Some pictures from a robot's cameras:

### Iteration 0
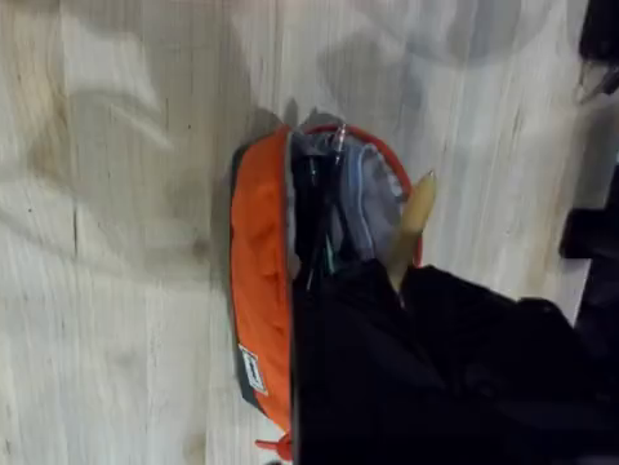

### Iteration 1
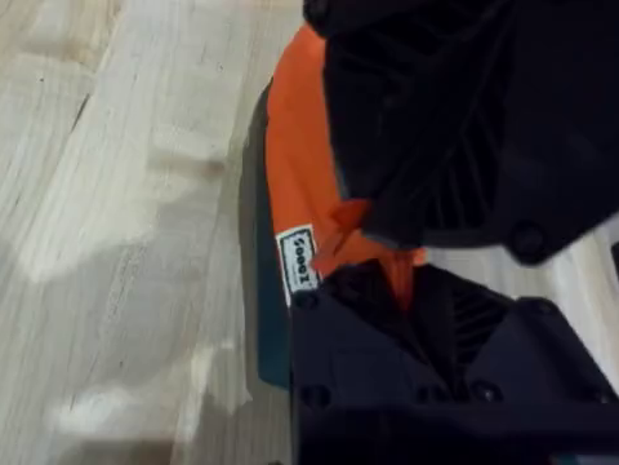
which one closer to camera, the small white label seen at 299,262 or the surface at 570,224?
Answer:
Should be the surface at 570,224.
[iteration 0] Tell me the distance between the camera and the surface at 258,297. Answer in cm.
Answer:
Its depth is about 27.4 cm.
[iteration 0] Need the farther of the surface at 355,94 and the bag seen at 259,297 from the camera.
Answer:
The surface at 355,94, I'd say.
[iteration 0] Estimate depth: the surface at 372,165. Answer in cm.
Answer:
Roughly 29.3 cm.
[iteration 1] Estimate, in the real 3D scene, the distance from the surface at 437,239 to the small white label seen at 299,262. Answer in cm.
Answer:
Approximately 5.4 cm.
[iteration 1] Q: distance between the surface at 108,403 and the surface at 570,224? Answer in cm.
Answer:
It's about 19.6 cm.
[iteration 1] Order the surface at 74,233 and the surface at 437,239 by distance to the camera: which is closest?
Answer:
The closer one is the surface at 437,239.
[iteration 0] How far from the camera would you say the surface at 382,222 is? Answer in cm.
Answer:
Estimated at 30.7 cm.
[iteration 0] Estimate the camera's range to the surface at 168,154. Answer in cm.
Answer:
That's 31.1 cm.
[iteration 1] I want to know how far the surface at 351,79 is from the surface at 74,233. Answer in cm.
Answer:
Best guess: 16.6 cm.
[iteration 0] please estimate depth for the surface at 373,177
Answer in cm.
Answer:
Depth: 29.5 cm.
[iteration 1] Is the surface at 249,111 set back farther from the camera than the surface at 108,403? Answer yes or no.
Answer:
yes
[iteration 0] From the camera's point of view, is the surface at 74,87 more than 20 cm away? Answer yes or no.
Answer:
yes
